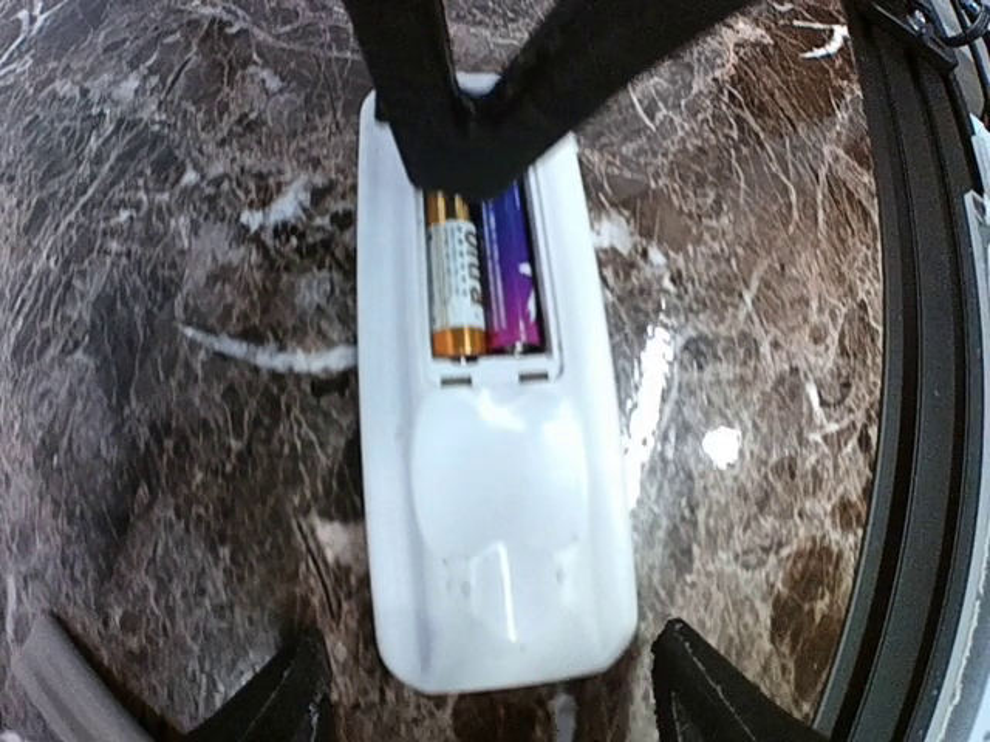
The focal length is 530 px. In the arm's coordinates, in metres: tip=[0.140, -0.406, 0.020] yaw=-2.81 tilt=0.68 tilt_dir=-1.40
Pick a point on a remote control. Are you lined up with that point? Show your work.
Remote control: at (503, 526)
Spot straight below the gripper: (495, 654)
Offset right in the picture ≈ 0.000 m
Offset up in the picture ≈ 0.025 m
Picture right, in the arm's axes = (cos(yaw), sin(yaw)) = (cos(-2.81), sin(-2.81)) = (-0.946, -0.326)
Picture up, in the arm's axes = (-sin(yaw), cos(yaw)) = (0.326, -0.946)
Move = offset right * picture right + offset up * picture up = 0.000 * (-0.946, -0.326) + 0.025 * (0.326, -0.946) = (0.008, -0.024) m
Target = tip + move = (0.140, -0.406) + (0.008, -0.024) = (0.148, -0.430) m
Distance to move = sqrt(0.008^2 + (-0.024)^2) = 0.025 m
Lined up (within 0.02 m)? 0.025 >= 0.02, so no
